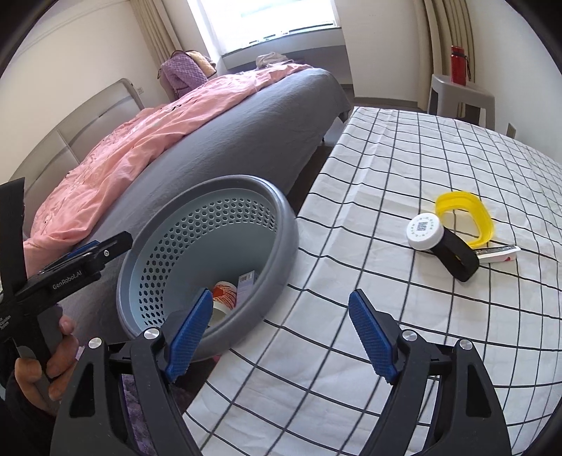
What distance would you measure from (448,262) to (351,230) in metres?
0.108

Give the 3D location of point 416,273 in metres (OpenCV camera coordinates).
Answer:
(0.126, 0.036, 0.170)

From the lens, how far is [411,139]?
307 millimetres

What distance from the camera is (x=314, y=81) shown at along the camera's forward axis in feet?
2.426

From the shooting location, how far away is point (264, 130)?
0.531 m

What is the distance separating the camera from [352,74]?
1.416 meters

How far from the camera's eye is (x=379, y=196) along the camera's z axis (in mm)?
238

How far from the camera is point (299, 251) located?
0.707ft

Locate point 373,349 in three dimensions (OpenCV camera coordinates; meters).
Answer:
(0.040, 0.050, 0.077)

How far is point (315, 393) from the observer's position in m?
0.130

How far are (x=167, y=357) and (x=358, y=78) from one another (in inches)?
82.14

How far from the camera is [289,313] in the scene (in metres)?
0.176

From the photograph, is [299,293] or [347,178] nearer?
[299,293]

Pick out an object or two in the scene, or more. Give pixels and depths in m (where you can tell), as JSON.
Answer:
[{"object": "yellow ring", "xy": [465, 218]}, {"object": "checked tablecloth", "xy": [404, 158], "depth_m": 0.277}, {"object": "small white tube", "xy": [497, 253]}]

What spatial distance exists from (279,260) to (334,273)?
0.052 metres

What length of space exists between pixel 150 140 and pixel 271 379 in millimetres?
548

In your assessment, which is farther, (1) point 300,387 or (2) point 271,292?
(2) point 271,292

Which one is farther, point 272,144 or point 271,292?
point 272,144
